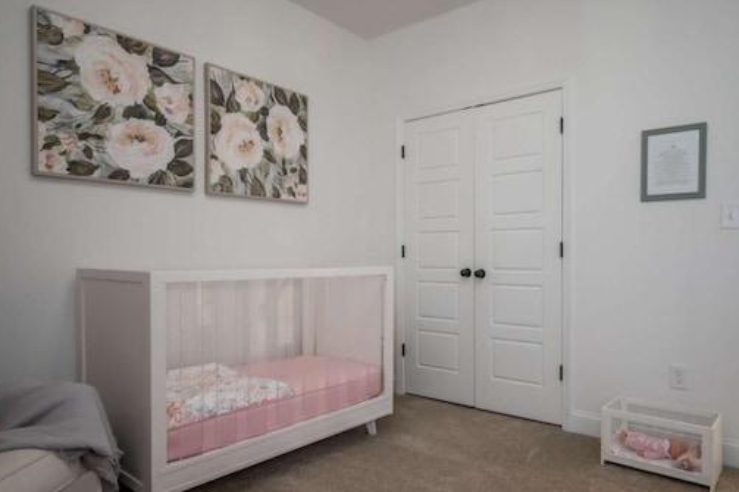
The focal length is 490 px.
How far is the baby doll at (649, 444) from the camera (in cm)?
214.1
